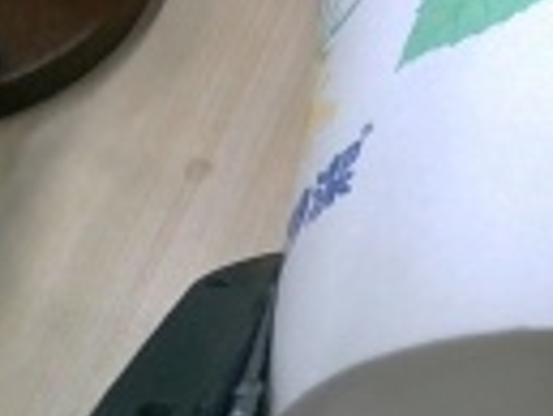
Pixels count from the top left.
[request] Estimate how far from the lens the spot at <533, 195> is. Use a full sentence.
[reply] From the viewpoint of this photo, the spot at <533, 195> is 0.059 m away.
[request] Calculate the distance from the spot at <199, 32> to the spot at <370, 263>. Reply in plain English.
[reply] Straight-line distance, the spot at <199, 32> to the spot at <370, 263>: 0.182 m.
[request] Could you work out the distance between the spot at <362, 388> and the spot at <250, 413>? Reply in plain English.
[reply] Straight-line distance, the spot at <362, 388> to the spot at <250, 413>: 0.013 m.
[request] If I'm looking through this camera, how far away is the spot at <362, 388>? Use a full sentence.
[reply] From where the picture was taken, the spot at <362, 388> is about 0.061 m away.
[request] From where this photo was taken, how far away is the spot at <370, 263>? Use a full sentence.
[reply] Seen from the camera, the spot at <370, 263> lies at a depth of 0.063 m.
